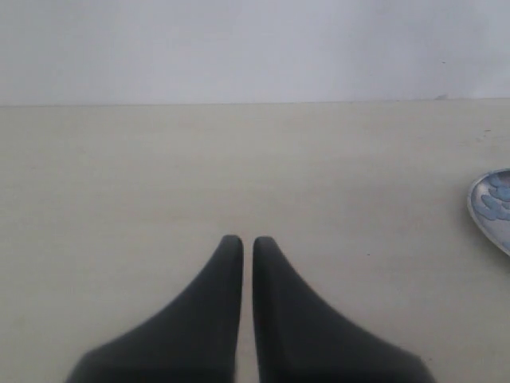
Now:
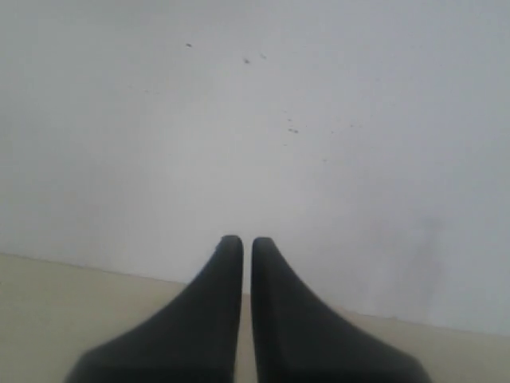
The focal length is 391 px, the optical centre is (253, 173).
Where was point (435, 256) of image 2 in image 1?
[473, 13]
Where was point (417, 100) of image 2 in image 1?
out of view
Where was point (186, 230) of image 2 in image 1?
[180, 39]
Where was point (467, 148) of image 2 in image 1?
out of view
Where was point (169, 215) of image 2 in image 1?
[157, 24]
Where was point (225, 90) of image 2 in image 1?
out of view
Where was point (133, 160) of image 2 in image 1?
out of view
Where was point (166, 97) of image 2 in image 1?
out of view
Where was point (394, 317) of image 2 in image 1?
[427, 96]
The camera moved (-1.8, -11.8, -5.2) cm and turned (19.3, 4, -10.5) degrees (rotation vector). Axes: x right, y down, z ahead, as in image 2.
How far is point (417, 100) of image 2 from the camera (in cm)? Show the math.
In image 1: out of view, so can't triangulate
Depth by eye ≈ 64.1 cm
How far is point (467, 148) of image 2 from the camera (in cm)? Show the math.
In image 1: out of view, so can't triangulate
Depth by eye ≈ 66.0 cm
